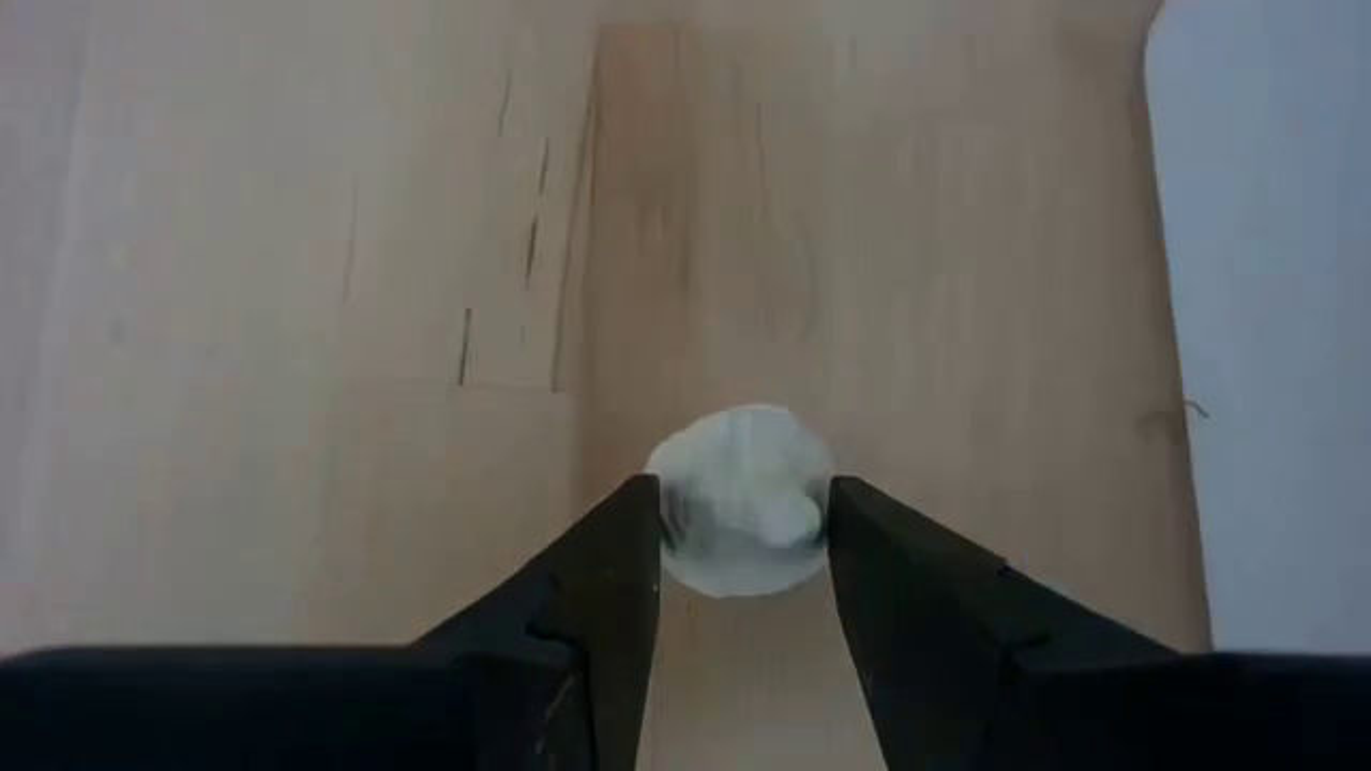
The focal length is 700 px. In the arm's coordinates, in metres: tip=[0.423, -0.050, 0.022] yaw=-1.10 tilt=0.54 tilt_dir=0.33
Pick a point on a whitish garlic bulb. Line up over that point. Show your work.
Whitish garlic bulb: at (740, 497)
Where the gripper would land: (754, 513)
Error right in the image ≈ -0.002 m
Error up in the image ≈ 0.002 m
Image right, in the arm's axes = (cos(yaw), sin(yaw)) = (cos(-1.10), sin(-1.10)) = (0.454, -0.891)
Image up, in the arm's axes = (-sin(yaw), cos(yaw)) = (0.891, 0.454)
Move = error right · image right + error up · image up = -0.002 · (0.454, -0.891) + 0.002 · (0.891, 0.454) = (0.001, 0.003) m
New position = tip + move = (0.423, -0.050) + (0.001, 0.003) = (0.424, -0.047) m
Length of the move = √(0.001² + 0.003²) = 0.003 m
Lined up before the move (within 0.02 m)? 0.003 < 0.02, so yes
